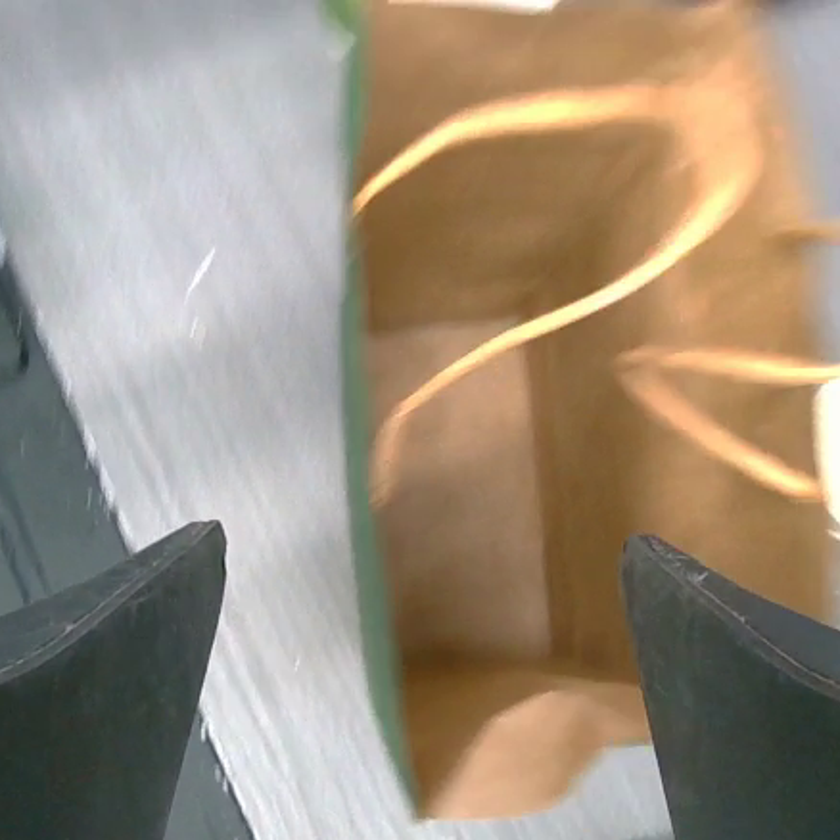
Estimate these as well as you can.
Estimate the straight-line distance from the gripper tips to the bag at (585, 158). Give it in millimetres. Answer: 170mm
